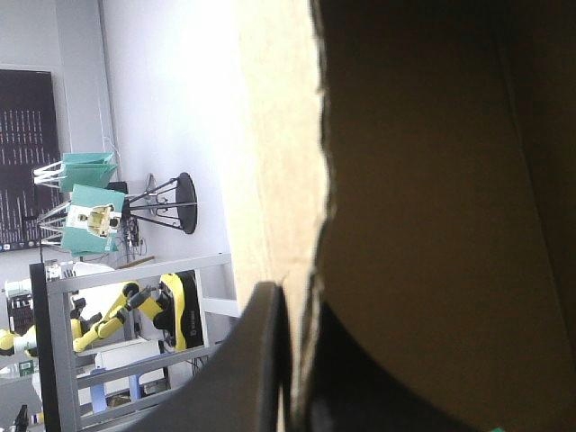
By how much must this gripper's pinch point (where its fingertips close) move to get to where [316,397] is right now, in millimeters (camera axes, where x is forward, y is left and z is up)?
(-53, -3, 1)

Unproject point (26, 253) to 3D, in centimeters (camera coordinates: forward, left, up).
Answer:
(422.0, 241.8, -55.9)

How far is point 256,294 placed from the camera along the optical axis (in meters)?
0.104

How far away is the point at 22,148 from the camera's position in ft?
14.613

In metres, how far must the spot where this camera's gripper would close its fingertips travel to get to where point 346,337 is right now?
0.035

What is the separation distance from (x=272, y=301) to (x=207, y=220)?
3.144 meters

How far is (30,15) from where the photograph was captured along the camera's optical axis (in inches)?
183.30

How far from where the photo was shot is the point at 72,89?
15.730ft

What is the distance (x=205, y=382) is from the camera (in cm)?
7.1

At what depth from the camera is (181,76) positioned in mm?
3389

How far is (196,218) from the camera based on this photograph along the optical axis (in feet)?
10.853

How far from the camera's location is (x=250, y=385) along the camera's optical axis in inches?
2.75

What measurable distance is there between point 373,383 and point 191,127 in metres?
3.352

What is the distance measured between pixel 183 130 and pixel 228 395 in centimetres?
349.1

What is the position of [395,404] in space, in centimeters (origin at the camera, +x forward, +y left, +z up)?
(6.4, -1.6, -3.0)

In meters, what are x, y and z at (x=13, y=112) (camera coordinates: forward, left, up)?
(4.441, 2.677, 0.801)

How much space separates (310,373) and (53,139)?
16.866ft

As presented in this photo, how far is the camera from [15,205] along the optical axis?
4.288 meters
